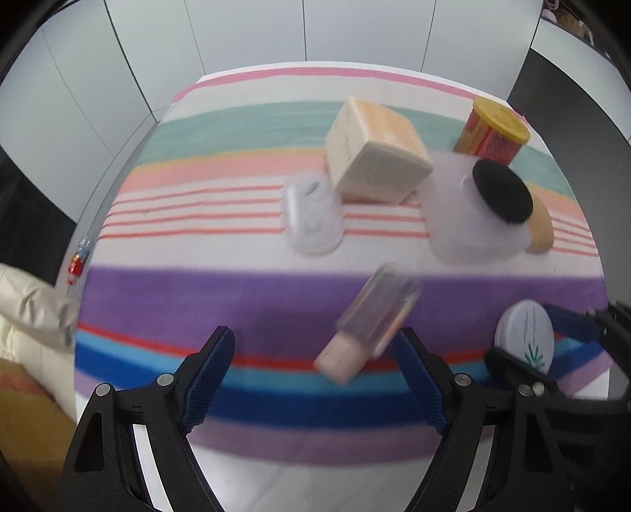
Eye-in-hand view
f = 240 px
[request] Find the depth of the surface at 468,242. Roughly is fine.
[reply] 12 centimetres
[request] please estimate depth for the surface at 368,431
Roughly is fine.
[reply] 10 centimetres
[request] Give me the depth of the surface at 287,277. Roughly is fine.
[reply] 14 centimetres
[request] How far into the scene is the surface at 266,273, counting from the camera? Roughly is fine.
[reply] 14 centimetres
[request] How far from the camera would you say the surface at 414,268 is? Roughly is fine.
[reply] 14 centimetres
[request] Looking at this photo, what's the depth of the surface at 136,310? Roughly is fine.
[reply] 13 centimetres
[request] Please give distance of the surface at 414,268 from the surface at 468,242. Roughly is fine.
[reply] 4 centimetres
[request] What's the depth to the surface at 471,123? Roughly is fine.
[reply] 14 centimetres
